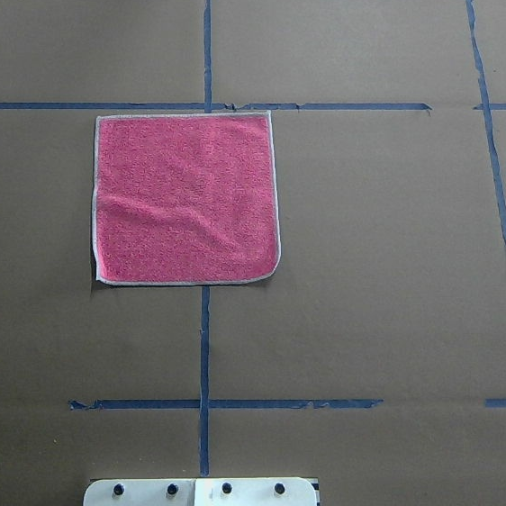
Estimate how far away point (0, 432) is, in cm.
73.9
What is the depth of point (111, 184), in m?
0.85
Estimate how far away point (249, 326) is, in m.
0.79
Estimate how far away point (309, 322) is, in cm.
79.1
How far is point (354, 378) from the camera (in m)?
0.77
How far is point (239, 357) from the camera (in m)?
0.78
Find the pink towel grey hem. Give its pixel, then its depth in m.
(179, 199), 0.846 m
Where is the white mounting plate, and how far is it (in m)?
(257, 492), 0.710 m
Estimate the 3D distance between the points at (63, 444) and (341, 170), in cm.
49.2
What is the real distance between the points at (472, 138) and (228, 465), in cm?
54.4
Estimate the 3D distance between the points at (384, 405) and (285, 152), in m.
0.35
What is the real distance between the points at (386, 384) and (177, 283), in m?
0.28
